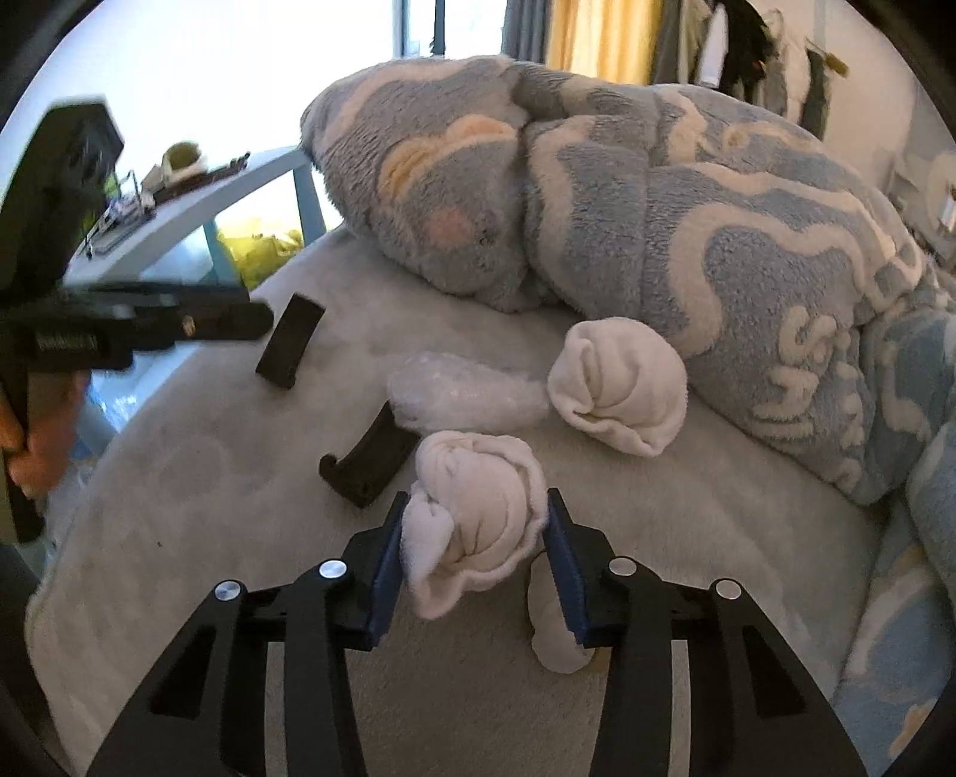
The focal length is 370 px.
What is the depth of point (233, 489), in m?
0.126
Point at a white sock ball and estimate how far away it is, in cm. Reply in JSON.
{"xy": [472, 526], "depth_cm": 9.8}
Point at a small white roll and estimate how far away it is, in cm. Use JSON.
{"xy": [553, 622], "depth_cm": 10.9}
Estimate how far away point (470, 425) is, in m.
0.132
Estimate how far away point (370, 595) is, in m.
0.069
